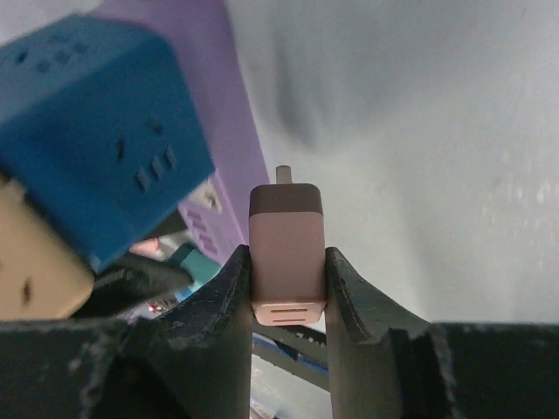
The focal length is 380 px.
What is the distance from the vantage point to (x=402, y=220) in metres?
0.170

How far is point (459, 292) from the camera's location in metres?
0.182

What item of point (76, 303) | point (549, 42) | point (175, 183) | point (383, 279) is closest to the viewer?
point (549, 42)

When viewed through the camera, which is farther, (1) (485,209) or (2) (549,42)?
(1) (485,209)

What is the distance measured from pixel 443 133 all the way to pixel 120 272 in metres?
0.171

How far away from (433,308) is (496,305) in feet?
0.120

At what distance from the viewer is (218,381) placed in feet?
0.219

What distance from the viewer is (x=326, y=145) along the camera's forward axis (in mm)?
165

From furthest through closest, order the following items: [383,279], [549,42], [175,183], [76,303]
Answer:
[383,279], [175,183], [76,303], [549,42]

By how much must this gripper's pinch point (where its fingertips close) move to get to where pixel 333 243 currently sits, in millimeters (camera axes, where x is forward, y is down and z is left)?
(67, 2, -27)

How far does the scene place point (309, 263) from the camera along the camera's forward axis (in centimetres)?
12.5

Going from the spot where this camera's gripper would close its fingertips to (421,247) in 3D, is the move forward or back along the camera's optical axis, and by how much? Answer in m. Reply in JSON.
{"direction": "forward", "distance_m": 0.026}

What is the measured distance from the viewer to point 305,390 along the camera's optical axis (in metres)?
0.487

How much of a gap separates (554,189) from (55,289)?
0.157 m

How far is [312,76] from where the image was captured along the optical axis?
0.144 metres

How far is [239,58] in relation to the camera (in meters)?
0.158

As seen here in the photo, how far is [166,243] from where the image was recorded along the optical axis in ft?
1.279

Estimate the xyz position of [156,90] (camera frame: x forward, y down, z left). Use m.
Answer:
(0.122, -0.038, 0.040)

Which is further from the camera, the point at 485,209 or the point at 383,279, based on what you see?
the point at 383,279

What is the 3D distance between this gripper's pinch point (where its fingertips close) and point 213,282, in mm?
48

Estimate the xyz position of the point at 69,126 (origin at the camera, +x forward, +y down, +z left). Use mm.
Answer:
(108, -24, 60)

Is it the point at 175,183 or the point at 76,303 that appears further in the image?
the point at 175,183

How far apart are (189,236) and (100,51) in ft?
0.771

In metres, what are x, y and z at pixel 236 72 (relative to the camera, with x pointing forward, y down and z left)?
(0.161, -0.059, 0.018)

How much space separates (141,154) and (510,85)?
11.5 centimetres

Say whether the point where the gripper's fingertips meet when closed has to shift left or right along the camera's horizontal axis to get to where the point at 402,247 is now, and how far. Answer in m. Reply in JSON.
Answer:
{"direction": "right", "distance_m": 0.056}

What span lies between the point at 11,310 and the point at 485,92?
0.490 feet
